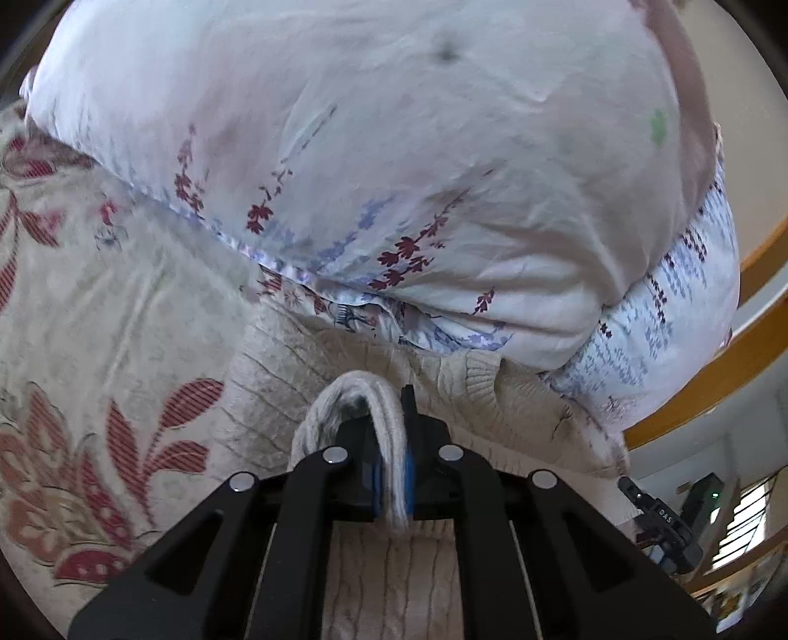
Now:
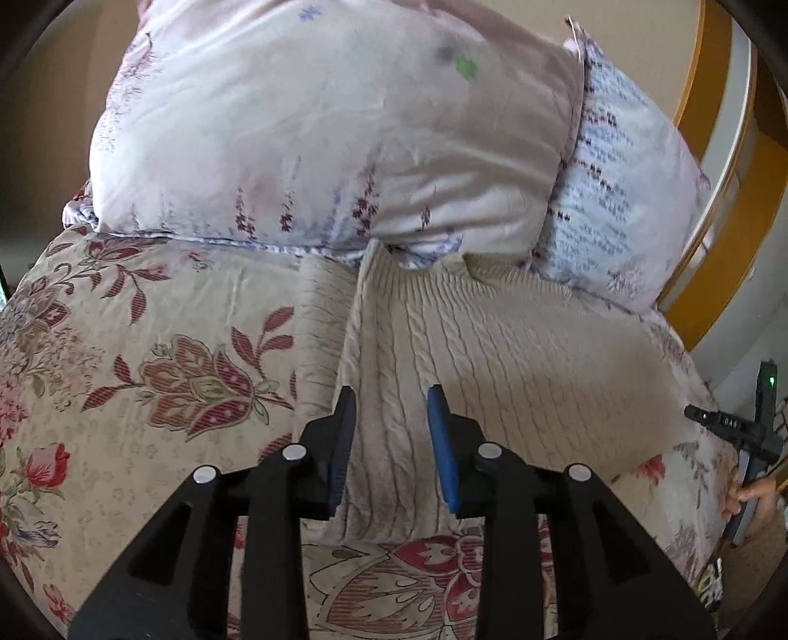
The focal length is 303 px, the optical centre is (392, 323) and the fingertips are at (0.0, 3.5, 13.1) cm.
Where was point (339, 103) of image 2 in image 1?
[470, 47]
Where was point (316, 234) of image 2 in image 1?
[304, 257]
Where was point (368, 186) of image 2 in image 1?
[433, 223]
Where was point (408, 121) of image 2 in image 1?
[562, 152]
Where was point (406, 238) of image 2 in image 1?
[438, 311]
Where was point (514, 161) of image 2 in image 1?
[617, 267]
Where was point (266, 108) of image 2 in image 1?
out of view
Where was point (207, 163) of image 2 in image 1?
[160, 57]
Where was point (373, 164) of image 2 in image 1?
[464, 192]
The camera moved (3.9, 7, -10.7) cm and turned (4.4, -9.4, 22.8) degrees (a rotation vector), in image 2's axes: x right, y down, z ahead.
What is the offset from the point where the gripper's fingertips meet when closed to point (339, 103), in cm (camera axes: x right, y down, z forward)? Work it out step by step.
Same point in image 1: (470, 47)
Lens distortion: too large to triangulate
Estimated depth ≈ 17.6 cm
Right of the camera ≈ -3.9 cm
Down from the camera ≈ -16.0 cm
From the fingertips = (right, down, depth) - fingertips = (-3.9, -16.0, 17.6) - (0.0, 3.5, 13.1) = (-3.9, -19.5, 4.5) cm
Between the fingers? no
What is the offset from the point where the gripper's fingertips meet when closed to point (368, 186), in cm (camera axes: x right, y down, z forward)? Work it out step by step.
Same point in image 1: (433, 223)
Lens distortion: small
Without the rotation = (433, 223) rotated by (-4.4, 9.4, -22.8) degrees = (444, 228)
Parallax in x = 444 - 368 = 76 px
Pixels from centre = 444 - 392 = 52 px
Depth = (focal length · move right - pixels from centre · move ahead) / parallax = (303 · 3.9 - 52 · (-10.7)) / 76 = (1181.7 - (-556.4)) / 76 = 1738.1 / 76 = 22.9 cm
Right of the camera ≈ -2.0 cm
Down from the camera ≈ -11.2 cm
From the fingertips = (right, down, depth) - fingertips = (-2.0, -11.2, 22.9) - (0.0, 3.5, 13.1) = (-2.0, -14.7, 9.8) cm
Between the fingers? no
